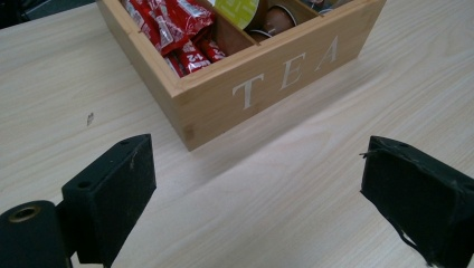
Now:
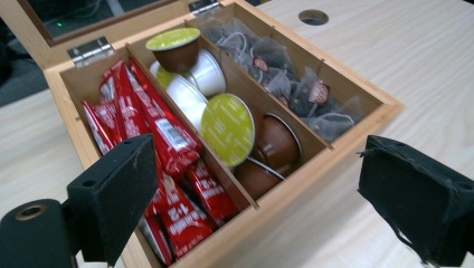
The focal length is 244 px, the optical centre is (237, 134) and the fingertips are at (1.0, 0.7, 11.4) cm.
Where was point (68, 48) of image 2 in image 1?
out of view
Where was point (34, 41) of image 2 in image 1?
out of view
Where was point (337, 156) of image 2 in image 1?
[325, 21]
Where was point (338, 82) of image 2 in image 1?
out of view
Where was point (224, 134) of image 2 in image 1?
[233, 6]
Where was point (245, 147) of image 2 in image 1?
[251, 11]
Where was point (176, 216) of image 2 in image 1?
[193, 59]
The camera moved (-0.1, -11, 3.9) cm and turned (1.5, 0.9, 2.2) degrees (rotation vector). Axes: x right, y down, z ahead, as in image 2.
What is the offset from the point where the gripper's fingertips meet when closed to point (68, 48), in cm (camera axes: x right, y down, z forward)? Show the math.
Same point in image 1: out of view, so can't triangulate
Estimated depth ≈ 23.3 cm
Right of the camera ≈ -16.3 cm
Down from the camera ≈ -8.3 cm
From the fingertips = (right, down, depth) - fingertips = (-16.3, -8.3, 23.3) - (1.0, 0.7, 11.4) = (-17.3, -9.0, 11.9) cm
Would the fingertips close on that exact spot? no
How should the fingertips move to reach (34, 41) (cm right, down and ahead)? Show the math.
Same point in image 1: out of view, so can't triangulate
Estimated depth ≈ 21.8 cm
Right of the camera ≈ -18.4 cm
Down from the camera ≈ -8.4 cm
From the fingertips = (right, down, depth) - fingertips = (-18.4, -8.4, 21.8) - (1.0, 0.7, 11.4) = (-19.4, -9.1, 10.4) cm
Would the fingertips close on that exact spot? no
